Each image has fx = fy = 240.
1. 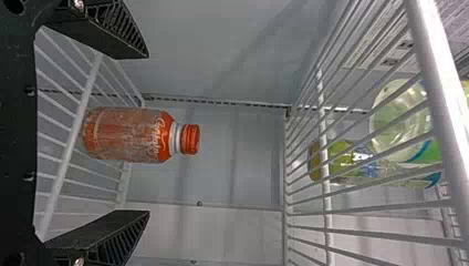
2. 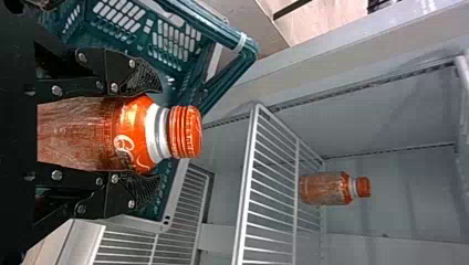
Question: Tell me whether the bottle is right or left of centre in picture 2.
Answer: Right.

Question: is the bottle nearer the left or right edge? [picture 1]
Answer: Left.

